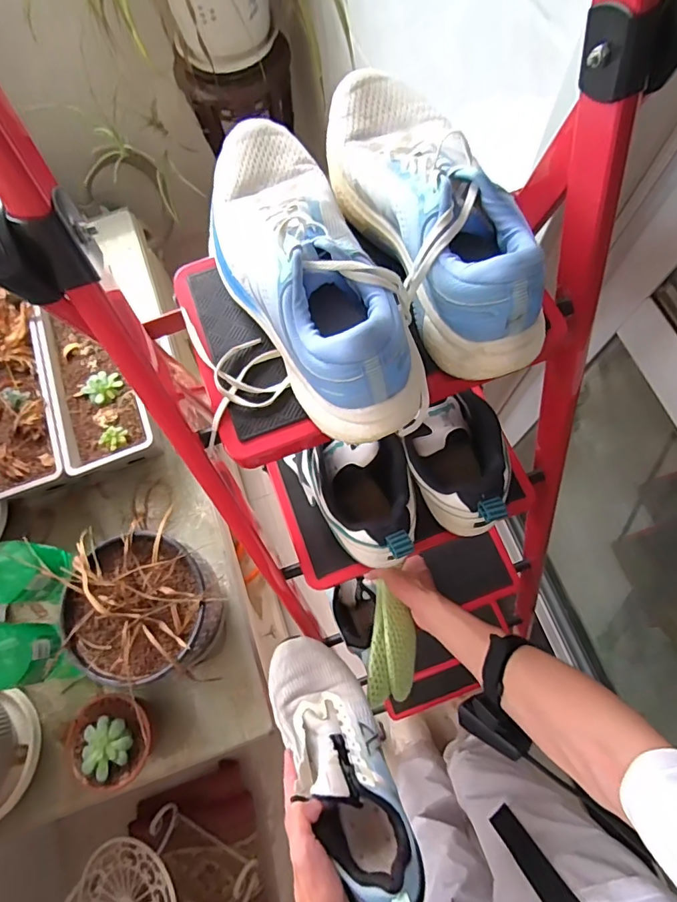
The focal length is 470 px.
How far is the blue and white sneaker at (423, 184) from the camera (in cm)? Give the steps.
Edges: (349, 73), (528, 366)
Actual size across the line of sight: about 25.9 cm
Size in the image = sqrt((528 - 349)^2 + (366 - 73)^2) = 343 px
Distance = focal length * actual size / size in the image = 470 * 25.9 / 343 = 35.5 cm
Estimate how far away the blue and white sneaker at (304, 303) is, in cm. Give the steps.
Edges: (225, 138), (408, 425)
Actual size across the line of sight: about 24.4 cm
Size in the image = sqrt((408 - 225)^2 + (425 - 138)^2) = 340 px
Distance = focal length * actual size / size in the image = 470 * 24.4 / 340 = 33.7 cm
